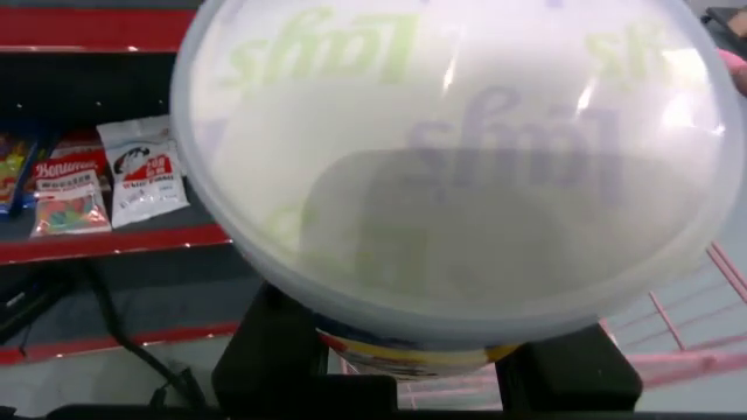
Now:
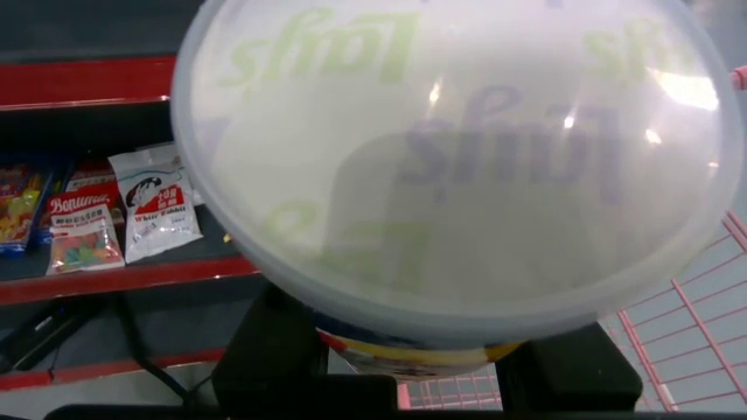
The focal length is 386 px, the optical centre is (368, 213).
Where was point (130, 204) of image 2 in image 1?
[118, 171]
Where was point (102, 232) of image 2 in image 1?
[89, 197]
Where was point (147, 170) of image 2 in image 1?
[135, 141]
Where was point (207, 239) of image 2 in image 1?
[193, 208]
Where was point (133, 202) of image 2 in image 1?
[121, 169]
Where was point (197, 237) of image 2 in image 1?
[184, 205]
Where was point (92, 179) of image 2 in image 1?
[78, 148]
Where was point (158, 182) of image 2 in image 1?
[146, 152]
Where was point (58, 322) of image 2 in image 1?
[32, 298]
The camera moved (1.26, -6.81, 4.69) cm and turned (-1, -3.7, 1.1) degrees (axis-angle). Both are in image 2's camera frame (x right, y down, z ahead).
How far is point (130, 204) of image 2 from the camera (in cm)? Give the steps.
Same point in image 1: (118, 171)
Lens distortion: small
Corrected for the turn = (118, 171) rotated by (1, 3.7, -1.1) degrees = (151, 170)
Parallax in y = 170 - 204 = -34 px
Pixels from centre = 170 - 213 = -43 px
Depth = (focal length × move down - pixels from centre × move ahead) / parallax = (386 × (-6.81) - (-43) × 4.69) / (-34) = (-2628.66 - (-201.67)) / (-34) = -2426.99 / (-34) = 71.4 cm
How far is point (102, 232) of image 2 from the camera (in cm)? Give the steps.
Same point in image 1: (89, 197)
Lens distortion: small
Corrected for the turn = (89, 197) rotated by (1, 3.7, -1.1) degrees = (125, 196)
Parallax in y = 196 - 232 = -36 px
Pixels from centre = 196 - 213 = -17 px
Depth = (focal length × move down - pixels from centre × move ahead) / parallax = (386 × (-6.81) - (-17) × 4.69) / (-36) = (-2628.66 - (-79.73)) / (-36) = -2548.93 / (-36) = 70.8 cm
